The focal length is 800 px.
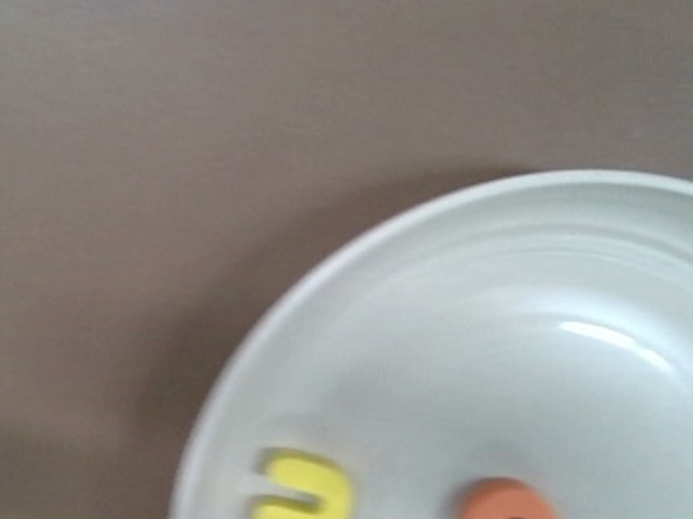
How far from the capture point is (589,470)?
226 millimetres

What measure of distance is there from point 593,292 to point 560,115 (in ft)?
0.15

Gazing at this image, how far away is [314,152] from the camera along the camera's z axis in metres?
0.21

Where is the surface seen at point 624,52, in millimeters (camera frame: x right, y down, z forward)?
(69, -52, 221)

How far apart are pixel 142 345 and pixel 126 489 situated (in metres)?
0.04

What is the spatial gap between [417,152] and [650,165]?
62 millimetres

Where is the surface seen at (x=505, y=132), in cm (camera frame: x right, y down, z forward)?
(4.0, -3.2, 21.8)

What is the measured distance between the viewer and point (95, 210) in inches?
8.06

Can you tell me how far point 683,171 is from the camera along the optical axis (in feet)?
0.74

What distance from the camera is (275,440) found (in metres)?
0.21

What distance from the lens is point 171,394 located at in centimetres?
21.3

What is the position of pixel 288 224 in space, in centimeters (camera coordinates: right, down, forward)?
(-1.6, -0.9, 21.2)

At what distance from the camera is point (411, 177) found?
216 mm

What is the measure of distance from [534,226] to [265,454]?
0.294ft

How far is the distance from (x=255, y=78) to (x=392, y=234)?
56 millimetres

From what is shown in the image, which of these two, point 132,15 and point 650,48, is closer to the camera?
point 132,15

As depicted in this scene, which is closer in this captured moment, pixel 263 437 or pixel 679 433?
pixel 263 437

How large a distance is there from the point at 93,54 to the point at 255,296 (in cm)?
7.5

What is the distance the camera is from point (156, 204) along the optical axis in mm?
207

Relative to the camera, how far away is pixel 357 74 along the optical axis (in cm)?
21.1
